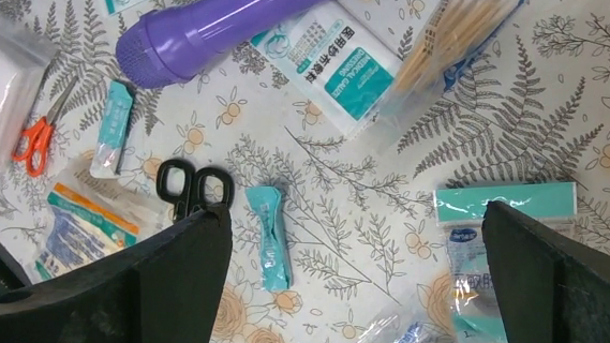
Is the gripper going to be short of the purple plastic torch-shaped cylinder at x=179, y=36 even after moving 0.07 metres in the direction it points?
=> yes
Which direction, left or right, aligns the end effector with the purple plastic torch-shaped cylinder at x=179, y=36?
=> left
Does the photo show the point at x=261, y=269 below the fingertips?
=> yes
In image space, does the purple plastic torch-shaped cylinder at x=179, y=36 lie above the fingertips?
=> yes
